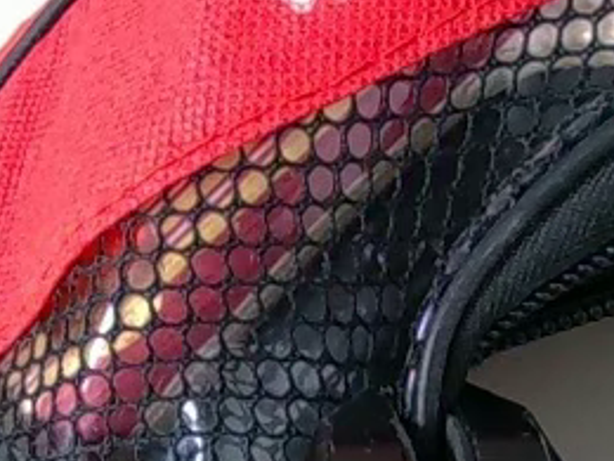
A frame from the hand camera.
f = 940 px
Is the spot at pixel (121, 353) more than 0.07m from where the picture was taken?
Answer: yes
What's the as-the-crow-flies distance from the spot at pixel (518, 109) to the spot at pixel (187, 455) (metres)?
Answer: About 0.053m, straight-line.
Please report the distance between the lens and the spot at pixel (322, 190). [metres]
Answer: 0.106m or so.
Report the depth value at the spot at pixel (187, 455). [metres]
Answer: Maybe 0.107m.
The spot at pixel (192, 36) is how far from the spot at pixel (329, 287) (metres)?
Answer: It comes to 0.035m.
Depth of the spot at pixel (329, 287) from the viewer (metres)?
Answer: About 0.106m.
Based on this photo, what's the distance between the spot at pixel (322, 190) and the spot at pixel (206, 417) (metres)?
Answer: It's about 0.029m.
